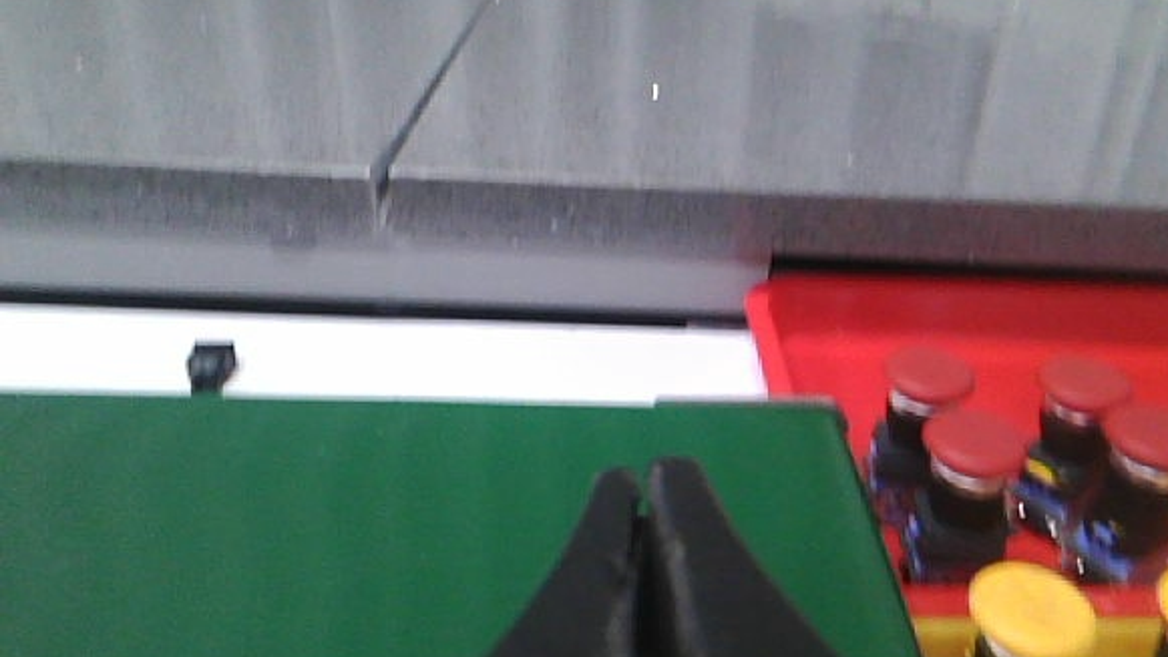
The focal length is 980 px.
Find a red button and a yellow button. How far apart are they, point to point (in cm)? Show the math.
Red button: at (931, 376), depth ≈ 40.4 cm
Yellow button: at (1030, 611), depth ≈ 29.5 cm
Difference across the image ≈ 5.8 cm
Depth difference = 40.4 − 29.5 = 10.9 cm
Total distance = √(difference across the image² + depth difference²) = √(5.8² + 10.9²) = 12.3 cm
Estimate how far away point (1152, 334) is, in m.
0.561
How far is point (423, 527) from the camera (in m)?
0.324
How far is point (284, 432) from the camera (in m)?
0.363
